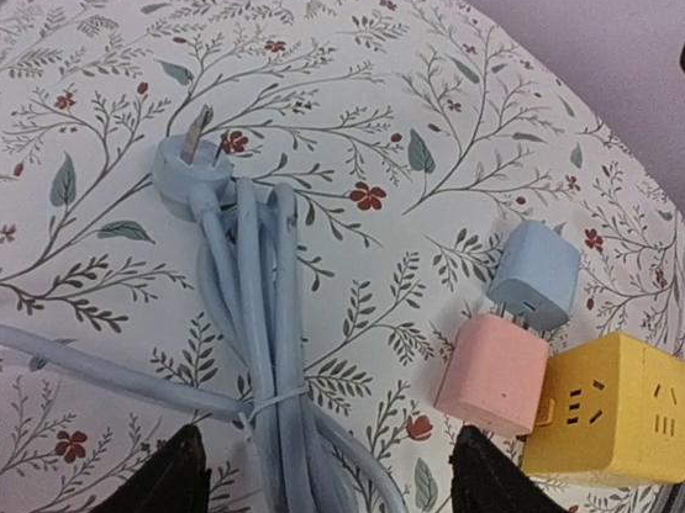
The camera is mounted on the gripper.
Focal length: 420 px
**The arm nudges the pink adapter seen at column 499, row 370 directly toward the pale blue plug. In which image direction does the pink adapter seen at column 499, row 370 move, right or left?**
left

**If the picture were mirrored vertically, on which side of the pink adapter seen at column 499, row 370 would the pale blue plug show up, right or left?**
left

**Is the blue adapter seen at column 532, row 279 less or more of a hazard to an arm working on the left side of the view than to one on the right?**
less

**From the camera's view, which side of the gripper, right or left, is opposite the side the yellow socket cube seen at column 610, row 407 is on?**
left

